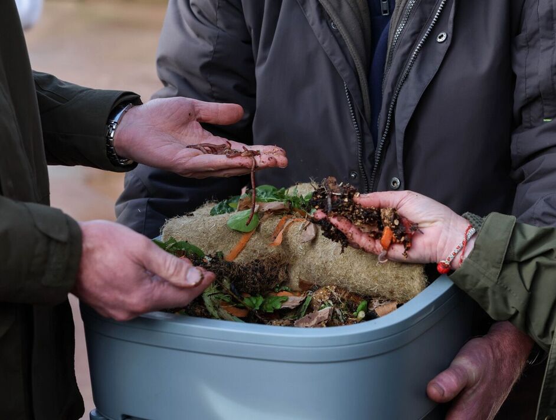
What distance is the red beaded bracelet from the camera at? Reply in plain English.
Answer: 112.7 centimeters.
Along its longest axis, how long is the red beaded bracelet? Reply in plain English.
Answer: Approximately 6.2 centimeters.
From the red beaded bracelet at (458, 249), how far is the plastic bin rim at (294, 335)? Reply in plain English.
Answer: About 23.5 centimeters.
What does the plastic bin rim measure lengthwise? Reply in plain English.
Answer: About 37.1 centimeters, I think.
